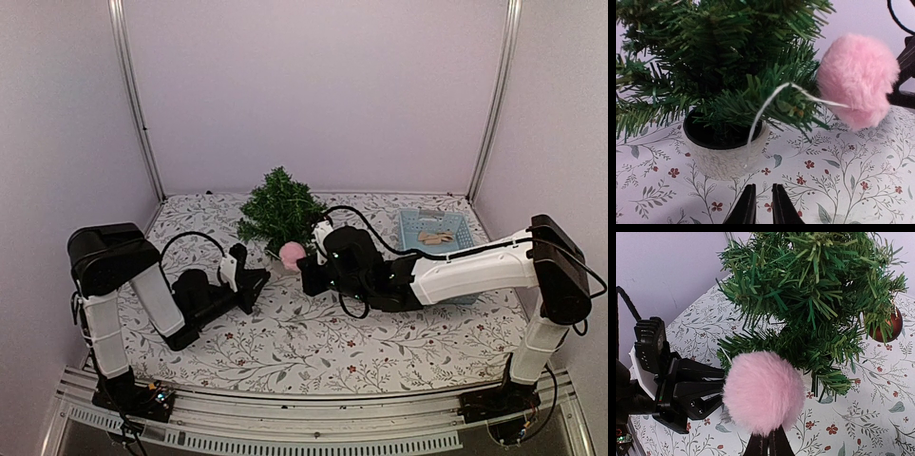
Prompt: What is the Euclidean distance from the gripper fingertips to the white pot at (726, 154)? Tell me briefly.
Response: That's about 0.071 meters.

